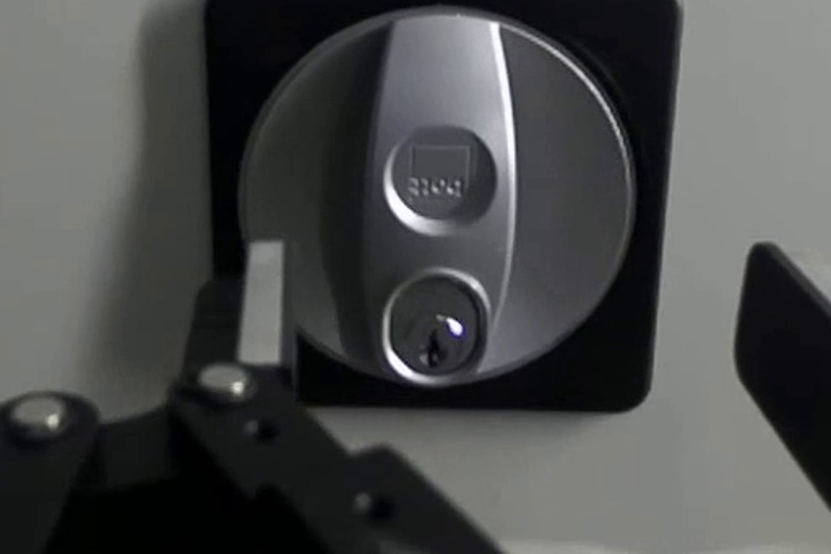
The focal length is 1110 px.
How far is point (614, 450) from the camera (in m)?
0.240
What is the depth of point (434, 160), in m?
0.216
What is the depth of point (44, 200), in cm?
24.1
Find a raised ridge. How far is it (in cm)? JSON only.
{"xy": [442, 69], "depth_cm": 21.5}
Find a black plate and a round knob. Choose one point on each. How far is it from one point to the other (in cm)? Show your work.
Black plate: at (612, 366), depth ≈ 23.3 cm
Round knob: at (442, 187), depth ≈ 21.6 cm
Difference across the image ≈ 5.4 cm
Depth difference = 23.3 - 21.6 = 1.7 cm
Total distance = √(difference across the image² + depth difference²) = √(5.4² + 1.7²) = 5.7 cm
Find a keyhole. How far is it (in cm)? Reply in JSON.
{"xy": [439, 348], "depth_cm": 22.0}
